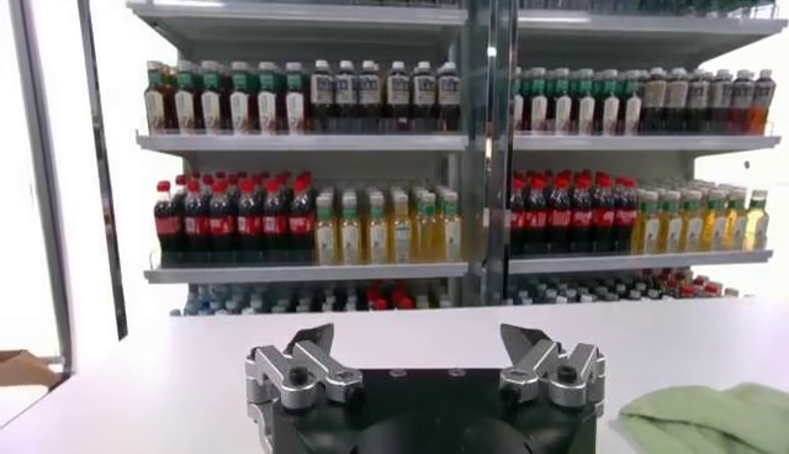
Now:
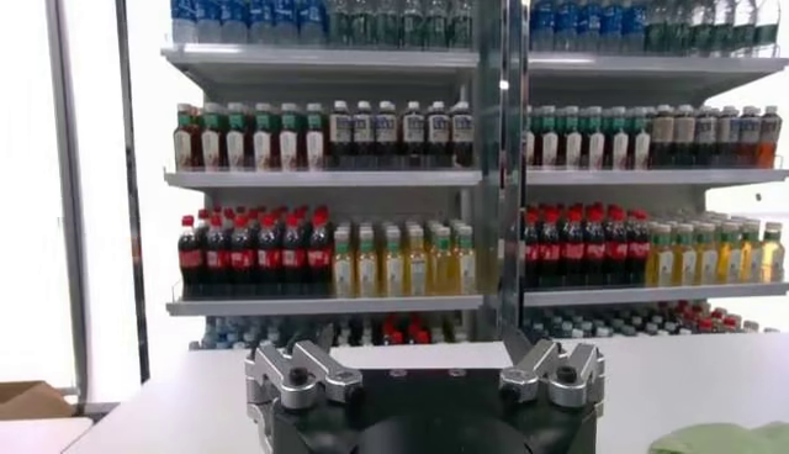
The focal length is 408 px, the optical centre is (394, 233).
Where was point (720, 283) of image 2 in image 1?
[704, 250]
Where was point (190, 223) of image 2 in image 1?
[166, 189]
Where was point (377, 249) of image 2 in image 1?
[361, 216]
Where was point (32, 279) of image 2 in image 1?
[7, 248]
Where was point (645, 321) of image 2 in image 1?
[629, 288]
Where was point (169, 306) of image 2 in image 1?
[147, 274]
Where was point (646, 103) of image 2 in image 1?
[639, 65]
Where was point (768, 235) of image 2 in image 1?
[754, 202]
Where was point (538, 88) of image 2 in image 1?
[528, 48]
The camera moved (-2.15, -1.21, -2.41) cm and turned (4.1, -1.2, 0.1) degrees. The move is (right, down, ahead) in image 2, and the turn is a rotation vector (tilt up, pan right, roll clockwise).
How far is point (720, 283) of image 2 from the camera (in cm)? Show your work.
Match in image 1: (704, 250)
Lens distortion: small
Corrected for the turn = (704, 250) rotated by (-4.1, 1.2, -0.1) degrees = (720, 279)
Shift in y = 279 − 283 = -4 px, too small to triangulate
Depth by eye ≈ 126.6 cm
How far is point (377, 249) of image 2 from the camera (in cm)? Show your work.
Match in image 1: (361, 216)
Lens distortion: small
Corrected for the turn = (361, 216) rotated by (-4.1, 1.2, -0.1) degrees = (370, 245)
Shift in x = 370 − 377 = -7 px, too small to triangulate
Depth by eye ≈ 121.0 cm
